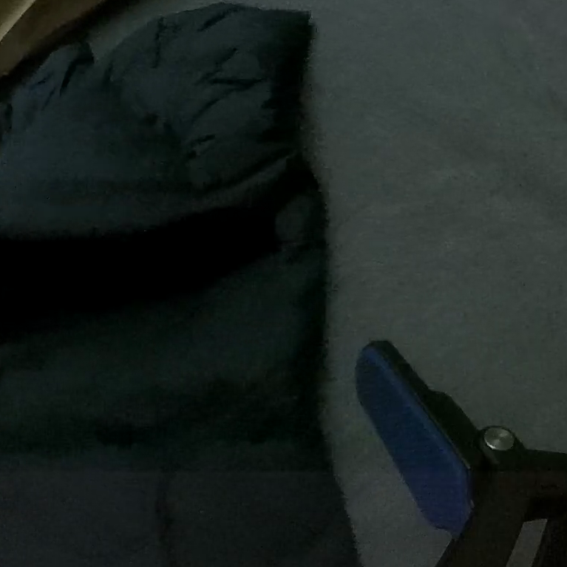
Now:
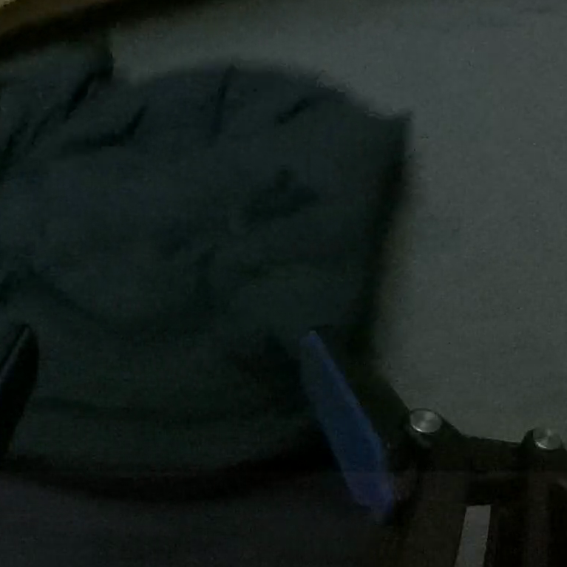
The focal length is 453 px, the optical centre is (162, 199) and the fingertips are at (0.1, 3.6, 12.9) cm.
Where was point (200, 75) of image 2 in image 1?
[145, 29]
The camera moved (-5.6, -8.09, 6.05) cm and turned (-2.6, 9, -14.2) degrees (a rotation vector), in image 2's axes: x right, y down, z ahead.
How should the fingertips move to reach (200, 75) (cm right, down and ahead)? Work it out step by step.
Same point in image 1: (145, 29)
Lens distortion: small
With the camera's turn undone = (145, 29) rotated by (2.6, -9, 14.2) degrees = (119, -5)
Shift in x = 119 - 200 = -81 px
Pixels from centre = 119 - 162 = -43 px
Depth = (focal length * move right - pixels from centre * move ahead) / shift = (453 * (-5.6) - (-43) * 6.05) / (-81) = (-2536.8 - (-260.15)) / (-81) = -2276.65 / (-81) = 28.1 cm
Right of the camera: about 2.5 cm
Down from the camera: about -7.9 cm
From the fingertips = (right, down, depth) - fingertips = (2.5, -7.9, 28.1) - (0.1, 3.6, 12.9) = (2.4, -11.5, 15.2) cm
Between the fingers? no
